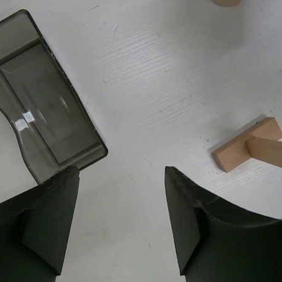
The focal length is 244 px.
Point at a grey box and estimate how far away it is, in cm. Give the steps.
Position in the image: (28, 104)
Opposite edges: (5, 116), (68, 79)
Size in the image = √((68 − 5)² + (116 − 79)²) = 73 px
Physical size ≈ 8.4 cm
Distance = focal length × physical size ÷ size in the image = 244 × 8.4 ÷ 73 = 28.1 cm
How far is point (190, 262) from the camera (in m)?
0.086
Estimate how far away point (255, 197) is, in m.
0.337
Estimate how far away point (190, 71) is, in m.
0.306
